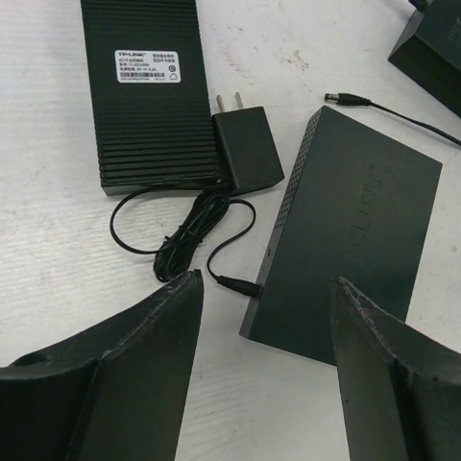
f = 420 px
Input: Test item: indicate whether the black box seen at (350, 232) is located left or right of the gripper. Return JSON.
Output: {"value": "right"}
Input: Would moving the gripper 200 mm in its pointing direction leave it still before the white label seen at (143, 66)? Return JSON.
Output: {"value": false}
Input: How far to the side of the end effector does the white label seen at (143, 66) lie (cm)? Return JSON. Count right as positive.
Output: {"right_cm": -7.5}
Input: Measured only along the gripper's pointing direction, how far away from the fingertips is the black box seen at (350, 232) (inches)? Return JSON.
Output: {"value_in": 3.6}
